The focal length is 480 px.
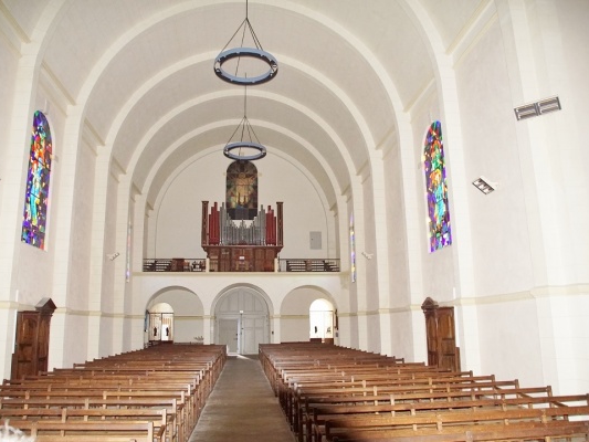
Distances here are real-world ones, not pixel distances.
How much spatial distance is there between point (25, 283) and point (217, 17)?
9.30 m

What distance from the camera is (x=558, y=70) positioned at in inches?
300

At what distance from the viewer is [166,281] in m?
21.2

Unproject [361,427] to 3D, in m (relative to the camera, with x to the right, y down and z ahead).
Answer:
(0.62, 1.91, 4.49)

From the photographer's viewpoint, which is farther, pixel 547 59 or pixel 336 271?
pixel 336 271

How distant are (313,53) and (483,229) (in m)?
8.82

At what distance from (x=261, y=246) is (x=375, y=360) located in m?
12.2

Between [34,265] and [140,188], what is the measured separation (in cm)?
1068

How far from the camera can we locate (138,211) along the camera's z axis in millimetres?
21493

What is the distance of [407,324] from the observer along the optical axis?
1369cm

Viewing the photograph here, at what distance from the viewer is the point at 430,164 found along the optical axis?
12779 millimetres

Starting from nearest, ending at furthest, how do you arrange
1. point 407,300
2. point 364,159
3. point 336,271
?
point 407,300, point 364,159, point 336,271

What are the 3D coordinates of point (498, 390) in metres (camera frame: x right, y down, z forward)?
(2.82, 2.34, 6.76)

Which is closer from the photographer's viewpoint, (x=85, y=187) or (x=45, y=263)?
(x=45, y=263)

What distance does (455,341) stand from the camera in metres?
10.8

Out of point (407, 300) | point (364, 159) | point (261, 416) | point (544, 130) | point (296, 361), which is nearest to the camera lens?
point (544, 130)

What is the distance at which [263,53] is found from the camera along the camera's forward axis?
11328 millimetres

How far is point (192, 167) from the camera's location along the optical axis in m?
25.9

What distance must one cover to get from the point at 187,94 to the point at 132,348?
1053cm

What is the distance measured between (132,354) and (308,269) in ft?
36.5

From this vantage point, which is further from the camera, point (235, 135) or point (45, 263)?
point (235, 135)

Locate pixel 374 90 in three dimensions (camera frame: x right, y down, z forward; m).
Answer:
(2.47, -4.07, 15.09)

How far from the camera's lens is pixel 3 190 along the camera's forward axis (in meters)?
9.44
